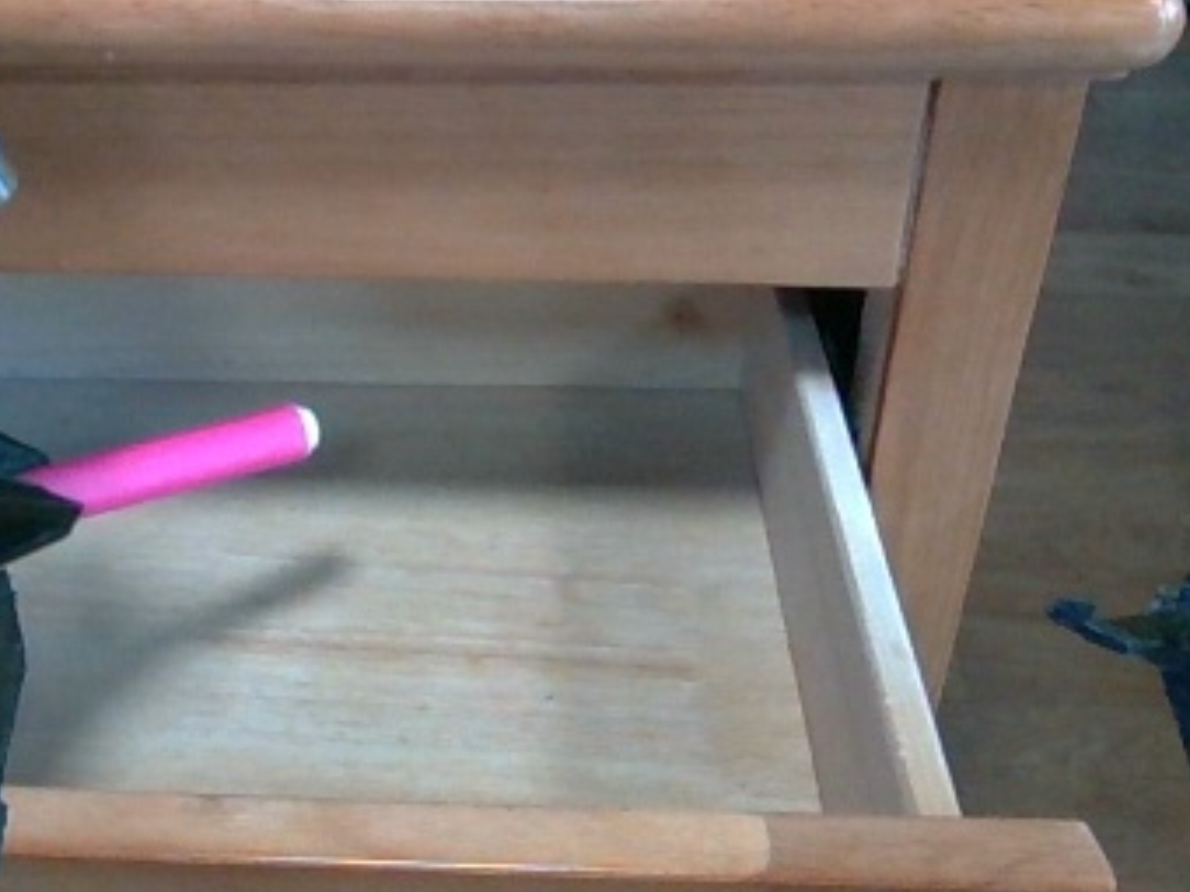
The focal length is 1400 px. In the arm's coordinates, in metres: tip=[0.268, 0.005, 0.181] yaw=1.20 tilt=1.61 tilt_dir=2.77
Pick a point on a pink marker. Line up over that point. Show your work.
Pink marker: at (187, 456)
Spot straight below the gripper: below the image
Gap right in the image ~ -0.080 m
Gap up in the image ~ 0.210 m
Image right, in the arm's axes = (cos(yaw), sin(yaw)) = (cos(1.20), sin(1.20)) = (0.362, 0.932)
Image up, in the arm's axes = (-sin(yaw), cos(yaw)) = (-0.932, 0.362)
Move = gap right * image right + gap up * image up = -0.080 * (0.362, 0.932) + 0.210 * (-0.932, 0.362) = (-0.225, 0.001) m
Goal = tip + move = (0.268, 0.005) + (-0.225, 0.001) = (0.043, 0.006) m
Length of the move = sqrt((-0.225)**2 + 0.001**2) = 0.225 m
Lined up to begin with (within 0.02 m)? 0.225 >= 0.02, so no
